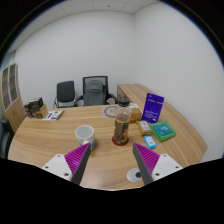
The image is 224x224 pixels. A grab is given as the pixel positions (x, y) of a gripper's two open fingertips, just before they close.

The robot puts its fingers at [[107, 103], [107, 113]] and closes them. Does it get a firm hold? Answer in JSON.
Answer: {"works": false, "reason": "misses"}

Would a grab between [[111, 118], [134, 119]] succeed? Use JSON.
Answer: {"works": false, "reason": "misses"}

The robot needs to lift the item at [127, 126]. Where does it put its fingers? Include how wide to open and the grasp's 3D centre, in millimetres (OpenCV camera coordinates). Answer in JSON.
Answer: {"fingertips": [[112, 106], [134, 108]], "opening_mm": 86, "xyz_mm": [43, -15, 341]}

